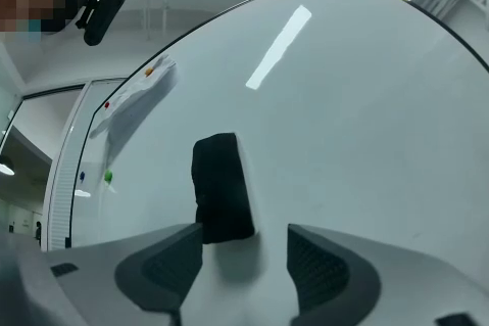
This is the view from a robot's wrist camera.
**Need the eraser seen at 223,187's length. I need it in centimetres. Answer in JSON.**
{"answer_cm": 10.6}

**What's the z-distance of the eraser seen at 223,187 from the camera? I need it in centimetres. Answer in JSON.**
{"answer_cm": 13.9}

